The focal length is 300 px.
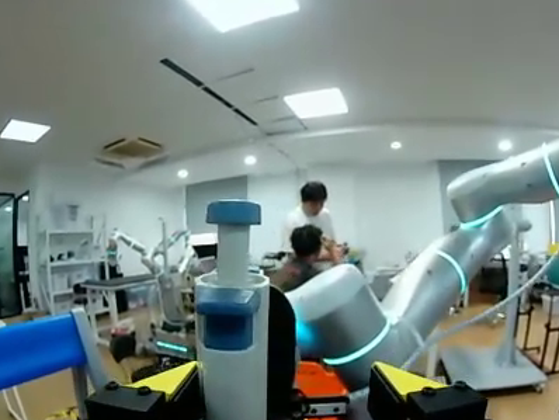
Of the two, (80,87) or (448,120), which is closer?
(80,87)

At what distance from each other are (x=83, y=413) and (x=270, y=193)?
18.355ft

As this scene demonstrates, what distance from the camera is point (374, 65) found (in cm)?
237.2

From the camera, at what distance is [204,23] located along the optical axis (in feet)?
5.752

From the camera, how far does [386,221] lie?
507.7 centimetres

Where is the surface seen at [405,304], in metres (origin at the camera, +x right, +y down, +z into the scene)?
(0.174, 0.125, 0.371)

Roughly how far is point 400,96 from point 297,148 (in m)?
1.943

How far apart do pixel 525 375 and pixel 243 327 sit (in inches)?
96.55

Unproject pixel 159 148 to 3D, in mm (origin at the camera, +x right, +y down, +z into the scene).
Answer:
(-1778, -970, 4162)

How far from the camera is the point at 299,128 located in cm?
397.6

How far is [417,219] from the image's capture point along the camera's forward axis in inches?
193.81

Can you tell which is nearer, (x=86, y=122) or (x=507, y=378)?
(x=507, y=378)

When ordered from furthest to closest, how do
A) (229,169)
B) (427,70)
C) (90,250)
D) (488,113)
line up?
(229,169) > (90,250) > (488,113) > (427,70)

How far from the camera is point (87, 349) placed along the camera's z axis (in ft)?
0.991

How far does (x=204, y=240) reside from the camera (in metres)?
6.228

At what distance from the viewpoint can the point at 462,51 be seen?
1907 mm

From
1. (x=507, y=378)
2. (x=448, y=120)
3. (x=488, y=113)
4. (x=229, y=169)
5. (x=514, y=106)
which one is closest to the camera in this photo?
(x=507, y=378)

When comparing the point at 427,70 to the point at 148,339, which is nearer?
the point at 427,70

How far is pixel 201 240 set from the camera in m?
6.240

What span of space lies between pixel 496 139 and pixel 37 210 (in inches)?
273.31

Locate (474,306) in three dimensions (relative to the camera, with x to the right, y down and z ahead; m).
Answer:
(3.107, 1.425, 3.830)

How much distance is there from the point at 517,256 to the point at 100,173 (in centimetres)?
585.3

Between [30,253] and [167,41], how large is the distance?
392.6 centimetres
